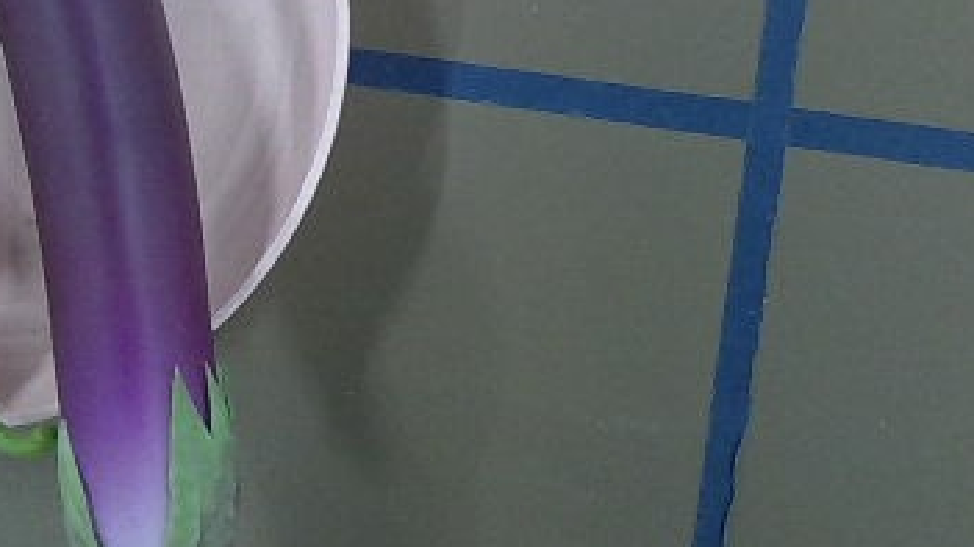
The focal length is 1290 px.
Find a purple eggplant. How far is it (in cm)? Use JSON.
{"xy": [148, 487], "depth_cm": 27.6}
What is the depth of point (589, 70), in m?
0.337
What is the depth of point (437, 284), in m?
0.340
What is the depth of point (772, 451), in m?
0.331
